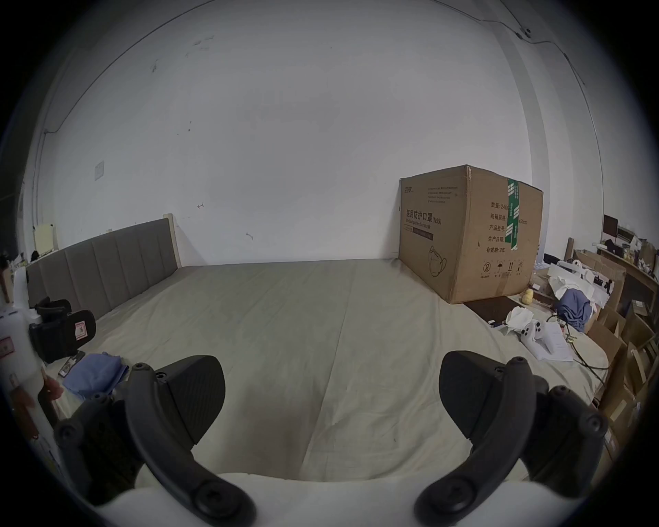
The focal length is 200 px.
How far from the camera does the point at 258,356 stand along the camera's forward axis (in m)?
0.417

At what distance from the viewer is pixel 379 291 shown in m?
0.742

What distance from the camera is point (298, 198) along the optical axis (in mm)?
1074

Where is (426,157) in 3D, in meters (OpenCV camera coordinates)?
(0.608, -0.663, 1.004)

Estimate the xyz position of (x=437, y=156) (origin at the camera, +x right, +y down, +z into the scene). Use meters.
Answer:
(0.690, -0.684, 1.000)

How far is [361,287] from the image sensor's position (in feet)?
2.581

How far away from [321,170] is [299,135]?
255 mm

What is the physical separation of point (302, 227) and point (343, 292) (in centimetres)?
54.3

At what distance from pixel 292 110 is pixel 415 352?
1.278 m

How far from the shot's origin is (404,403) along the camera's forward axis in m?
0.286

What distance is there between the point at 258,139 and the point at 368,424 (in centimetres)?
130.8

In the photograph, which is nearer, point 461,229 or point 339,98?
point 461,229

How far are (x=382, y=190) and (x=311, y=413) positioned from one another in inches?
43.90

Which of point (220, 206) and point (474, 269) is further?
point (220, 206)

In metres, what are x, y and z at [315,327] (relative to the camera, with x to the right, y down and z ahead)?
(-0.039, 0.181, 0.535)

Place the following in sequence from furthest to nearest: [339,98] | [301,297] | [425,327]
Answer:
[339,98], [301,297], [425,327]

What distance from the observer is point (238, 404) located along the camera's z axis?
0.927ft

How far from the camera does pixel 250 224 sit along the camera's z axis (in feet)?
3.629

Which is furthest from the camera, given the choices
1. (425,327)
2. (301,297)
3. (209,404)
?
(301,297)

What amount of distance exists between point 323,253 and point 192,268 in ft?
2.881

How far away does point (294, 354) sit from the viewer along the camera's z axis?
1.415ft

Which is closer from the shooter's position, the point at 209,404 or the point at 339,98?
the point at 209,404

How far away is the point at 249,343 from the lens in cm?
45.8
